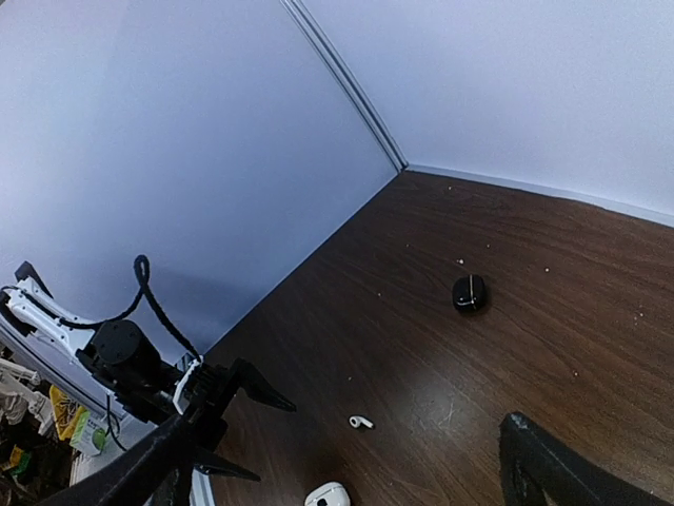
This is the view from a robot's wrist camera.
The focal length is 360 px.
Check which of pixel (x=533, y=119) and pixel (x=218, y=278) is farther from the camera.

pixel (x=218, y=278)

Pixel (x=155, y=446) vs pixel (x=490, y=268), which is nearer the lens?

pixel (x=155, y=446)

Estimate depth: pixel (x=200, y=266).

0.760 m

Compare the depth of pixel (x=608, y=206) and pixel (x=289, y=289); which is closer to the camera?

pixel (x=608, y=206)

